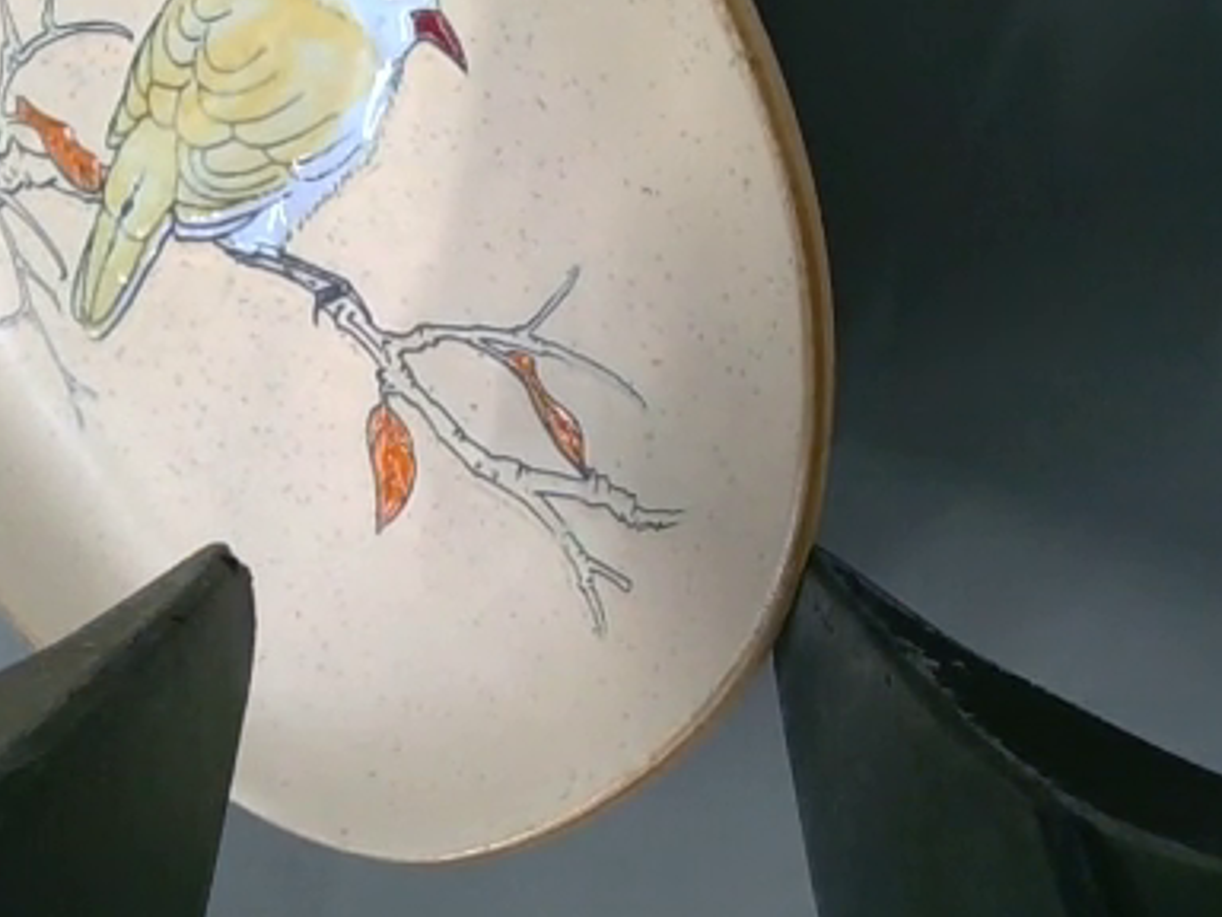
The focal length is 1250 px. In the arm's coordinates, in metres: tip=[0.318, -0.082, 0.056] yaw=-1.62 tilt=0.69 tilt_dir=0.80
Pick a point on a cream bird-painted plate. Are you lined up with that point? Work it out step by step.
Cream bird-painted plate: at (281, 132)
Going straight down, the gripper lands at: (575, 518)
Error right in the picture ≈ -0.056 m
Error up in the picture ≈ 0.041 m
Picture right, in the arm's axes = (cos(yaw), sin(yaw)) = (cos(-1.62), sin(-1.62)) = (-0.049, -0.999)
Picture up, in the arm's axes = (-sin(yaw), cos(yaw)) = (0.999, -0.049)
Move = error right * picture right + error up * picture up = -0.056 * (-0.049, -0.999) + 0.041 * (0.999, -0.049) = (0.044, 0.054) m
New position = tip + move = (0.318, -0.082) + (0.044, 0.054) = (0.362, -0.028) m
Length of the move = sqrt(0.044^2 + 0.054^2) = 0.070 m
Lined up (within 0.02 m)? 0.070 >= 0.02, so no
